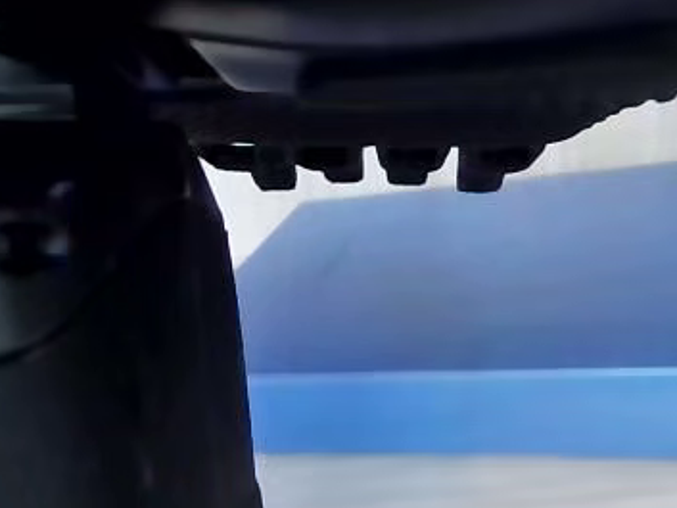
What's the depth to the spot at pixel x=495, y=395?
Around 189 mm.

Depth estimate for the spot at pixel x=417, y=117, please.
It's roughly 68 mm from the lens.

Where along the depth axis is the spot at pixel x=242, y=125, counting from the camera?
Close to 69 mm.

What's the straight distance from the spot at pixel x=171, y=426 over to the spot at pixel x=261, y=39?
Around 36 mm.

